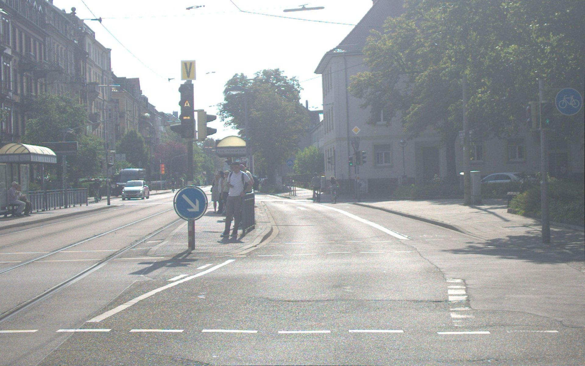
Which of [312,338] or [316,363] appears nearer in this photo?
[316,363]

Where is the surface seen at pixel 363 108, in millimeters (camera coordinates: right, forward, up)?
(5325, 75827, 5096)

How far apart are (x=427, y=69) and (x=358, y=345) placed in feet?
200

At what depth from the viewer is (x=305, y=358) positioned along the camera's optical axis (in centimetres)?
863

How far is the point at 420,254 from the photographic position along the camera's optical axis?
2001 cm

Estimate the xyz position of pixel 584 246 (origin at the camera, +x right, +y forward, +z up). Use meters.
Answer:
(5.88, 20.84, -1.34)

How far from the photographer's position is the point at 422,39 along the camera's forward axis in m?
65.7

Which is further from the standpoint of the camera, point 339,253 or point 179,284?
point 339,253

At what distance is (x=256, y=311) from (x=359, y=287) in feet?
9.00

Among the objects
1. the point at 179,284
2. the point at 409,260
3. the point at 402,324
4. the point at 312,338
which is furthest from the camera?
the point at 409,260

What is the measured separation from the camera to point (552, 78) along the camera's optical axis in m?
27.9

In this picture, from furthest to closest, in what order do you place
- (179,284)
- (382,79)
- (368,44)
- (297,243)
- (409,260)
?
(368,44) → (382,79) → (297,243) → (409,260) → (179,284)

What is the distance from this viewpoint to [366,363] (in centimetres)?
841

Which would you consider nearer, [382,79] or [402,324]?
[402,324]

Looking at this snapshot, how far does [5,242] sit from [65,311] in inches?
590

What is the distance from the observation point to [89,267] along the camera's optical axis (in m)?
17.5

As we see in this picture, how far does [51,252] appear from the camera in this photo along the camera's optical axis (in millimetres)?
21517

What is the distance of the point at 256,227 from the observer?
25.2 m

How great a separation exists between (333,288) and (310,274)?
2016 millimetres

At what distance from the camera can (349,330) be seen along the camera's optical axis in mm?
10086

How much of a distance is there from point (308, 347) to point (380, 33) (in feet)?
206

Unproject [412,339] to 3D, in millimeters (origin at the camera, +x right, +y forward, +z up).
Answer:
(1105, 9457, -1442)

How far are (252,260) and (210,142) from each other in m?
2.96
